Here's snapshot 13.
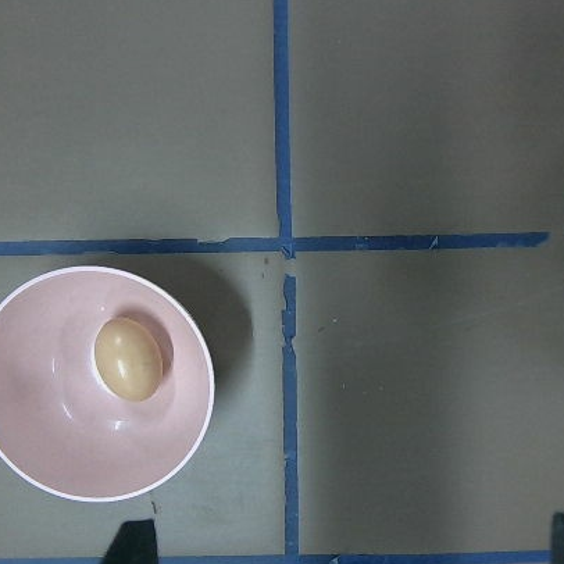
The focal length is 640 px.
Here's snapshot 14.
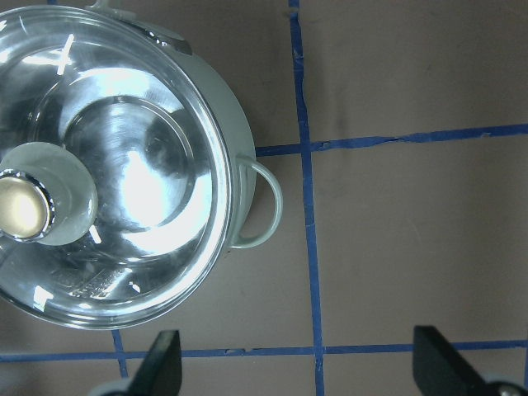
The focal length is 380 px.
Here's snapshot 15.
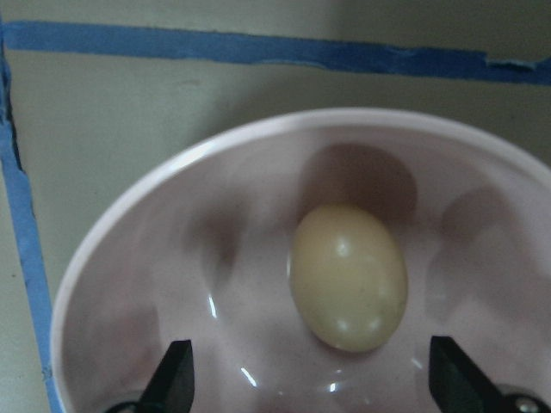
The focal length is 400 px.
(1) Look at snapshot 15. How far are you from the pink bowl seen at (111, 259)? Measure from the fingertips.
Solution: Estimated at 8.4 cm.
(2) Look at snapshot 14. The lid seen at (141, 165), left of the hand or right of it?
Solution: Left!
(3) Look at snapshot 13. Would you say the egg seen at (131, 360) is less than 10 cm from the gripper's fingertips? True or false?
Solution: false
